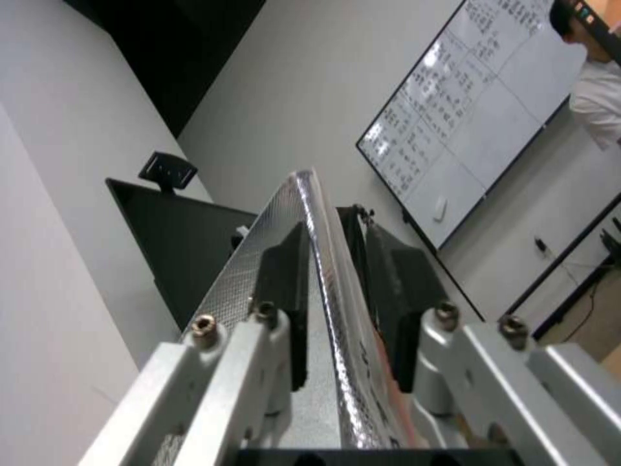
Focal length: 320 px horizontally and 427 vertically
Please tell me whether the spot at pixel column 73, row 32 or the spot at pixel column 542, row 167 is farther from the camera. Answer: The spot at pixel column 542, row 167.
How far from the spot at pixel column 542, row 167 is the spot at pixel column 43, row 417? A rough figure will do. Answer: 10ft.
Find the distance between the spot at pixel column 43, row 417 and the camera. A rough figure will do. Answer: 3ft.
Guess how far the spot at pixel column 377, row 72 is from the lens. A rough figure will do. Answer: 9ft.
